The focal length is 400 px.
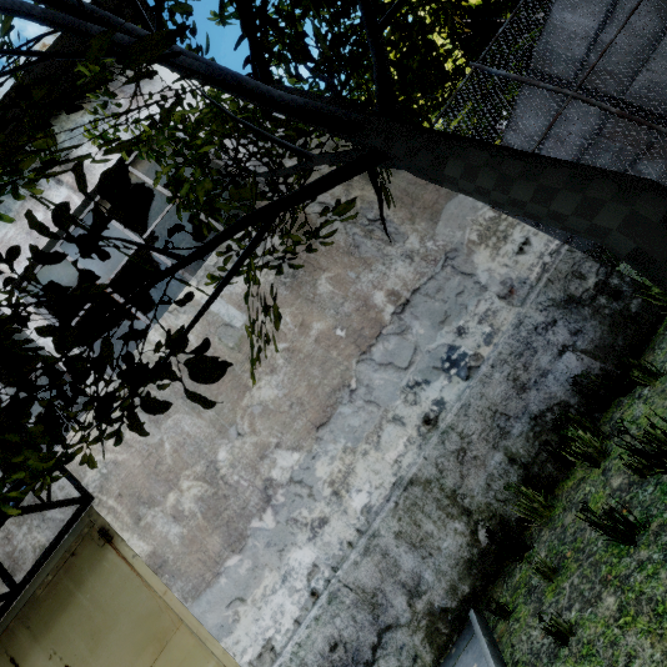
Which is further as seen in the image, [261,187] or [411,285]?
[261,187]

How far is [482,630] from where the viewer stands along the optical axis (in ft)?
12.0

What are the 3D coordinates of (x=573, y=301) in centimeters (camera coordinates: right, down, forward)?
(294, -39, 508)

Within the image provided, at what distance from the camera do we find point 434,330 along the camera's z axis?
521 cm

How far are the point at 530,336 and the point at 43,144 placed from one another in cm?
578

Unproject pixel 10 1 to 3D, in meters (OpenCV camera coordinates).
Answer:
(-0.90, -0.93, 1.09)

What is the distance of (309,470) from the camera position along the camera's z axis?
4.94 meters

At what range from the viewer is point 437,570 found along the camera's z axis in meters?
4.49

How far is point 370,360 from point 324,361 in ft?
1.99

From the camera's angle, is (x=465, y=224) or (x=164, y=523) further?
(x=465, y=224)

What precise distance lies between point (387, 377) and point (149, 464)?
339 cm

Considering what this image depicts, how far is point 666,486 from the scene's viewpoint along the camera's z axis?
2981 mm

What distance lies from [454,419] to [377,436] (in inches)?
37.0

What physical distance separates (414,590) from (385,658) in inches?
30.2

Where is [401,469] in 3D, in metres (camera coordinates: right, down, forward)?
(0.81, 1.63, 4.81)

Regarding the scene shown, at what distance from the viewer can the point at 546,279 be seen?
17.1ft

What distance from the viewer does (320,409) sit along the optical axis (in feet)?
16.8

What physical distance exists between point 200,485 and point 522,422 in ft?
13.3

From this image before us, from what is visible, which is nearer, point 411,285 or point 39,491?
point 39,491

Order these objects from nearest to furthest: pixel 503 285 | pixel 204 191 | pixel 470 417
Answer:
1. pixel 204 191
2. pixel 470 417
3. pixel 503 285

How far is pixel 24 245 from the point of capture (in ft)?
21.3

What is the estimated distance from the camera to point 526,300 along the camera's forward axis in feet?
16.9

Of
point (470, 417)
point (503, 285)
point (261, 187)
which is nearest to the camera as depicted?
point (470, 417)
